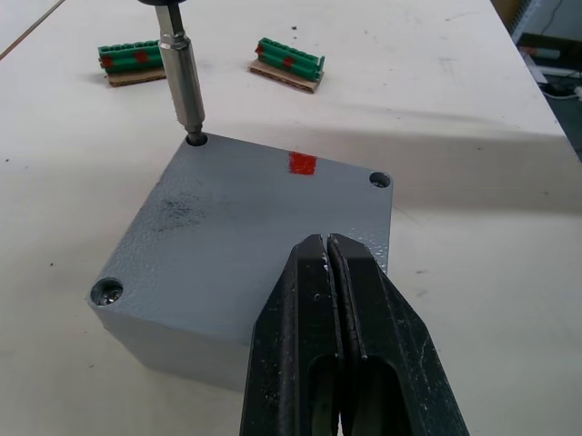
I'd like the distance from the camera to the lid at (250,238).
Answer:
10.2 centimeters
Find how much deeper pixel (75,14) is than the worktop at (473,135) in this image.
Answer:
4.8 centimeters
How far is the worktop at (473,135) located from the lid at (250,238)?
Answer:
19.7 centimeters
Give me the range from the camera to pixel (473,241).
Answer:
18.3 centimeters
